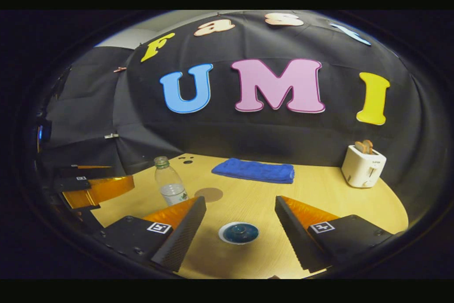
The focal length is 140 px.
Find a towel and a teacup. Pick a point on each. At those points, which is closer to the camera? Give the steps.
Towel: at (253, 169), depth ≈ 66.3 cm
Teacup: at (238, 233), depth ≈ 32.1 cm
Compare the depths: 32.1 < 66.3
Closer: teacup
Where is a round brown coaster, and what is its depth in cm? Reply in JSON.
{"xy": [208, 194], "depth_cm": 51.5}
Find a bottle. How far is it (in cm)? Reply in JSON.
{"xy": [170, 181], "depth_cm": 28.0}
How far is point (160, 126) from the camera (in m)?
0.82
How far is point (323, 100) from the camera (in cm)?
47.0
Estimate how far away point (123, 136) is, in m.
0.80
